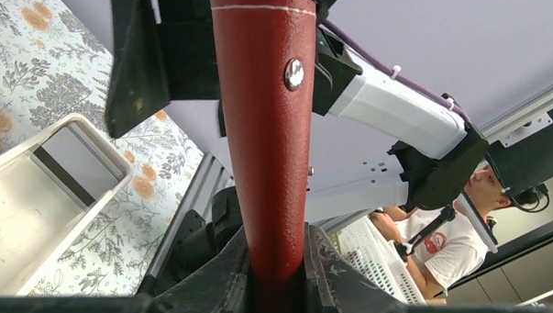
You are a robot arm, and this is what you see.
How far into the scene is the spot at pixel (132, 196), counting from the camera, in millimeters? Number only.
564
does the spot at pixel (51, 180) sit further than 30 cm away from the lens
Yes.
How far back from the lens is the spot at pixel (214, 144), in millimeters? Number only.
843
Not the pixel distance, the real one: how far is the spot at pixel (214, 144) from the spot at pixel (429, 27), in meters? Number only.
0.474
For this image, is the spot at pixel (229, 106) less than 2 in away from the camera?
No.
